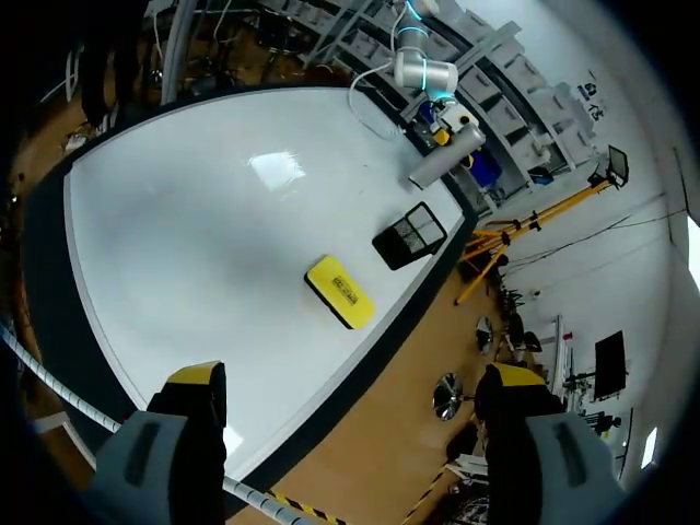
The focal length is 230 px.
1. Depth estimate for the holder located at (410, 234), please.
about 35.9 cm
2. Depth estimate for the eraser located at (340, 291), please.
about 32.4 cm
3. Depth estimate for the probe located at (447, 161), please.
about 39.5 cm
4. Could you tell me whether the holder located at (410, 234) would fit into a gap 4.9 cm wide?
no
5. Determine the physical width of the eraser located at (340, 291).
about 5.3 cm
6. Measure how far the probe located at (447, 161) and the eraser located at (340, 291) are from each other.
about 32.5 cm
